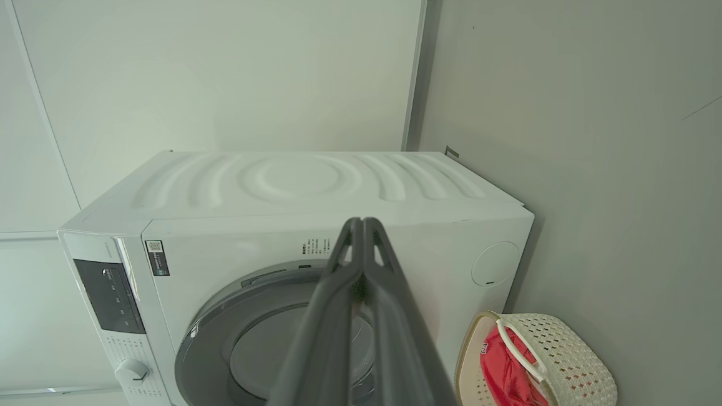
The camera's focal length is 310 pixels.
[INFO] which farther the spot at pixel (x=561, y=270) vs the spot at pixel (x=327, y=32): The spot at pixel (x=327, y=32)
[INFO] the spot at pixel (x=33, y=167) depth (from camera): 30.1 inches
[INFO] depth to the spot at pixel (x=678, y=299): 14.5 inches
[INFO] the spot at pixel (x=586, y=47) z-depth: 18.0 inches
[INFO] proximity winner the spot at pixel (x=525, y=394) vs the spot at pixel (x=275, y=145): The spot at pixel (x=525, y=394)
